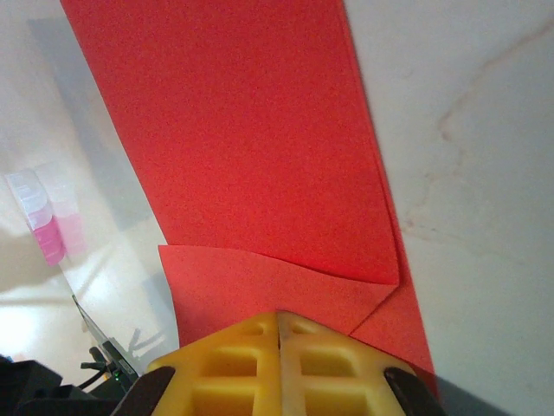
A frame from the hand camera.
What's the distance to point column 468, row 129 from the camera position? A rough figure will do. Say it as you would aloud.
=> four centimetres
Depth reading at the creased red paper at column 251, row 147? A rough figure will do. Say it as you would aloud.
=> seven centimetres
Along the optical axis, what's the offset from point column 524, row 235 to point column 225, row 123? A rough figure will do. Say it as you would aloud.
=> four centimetres
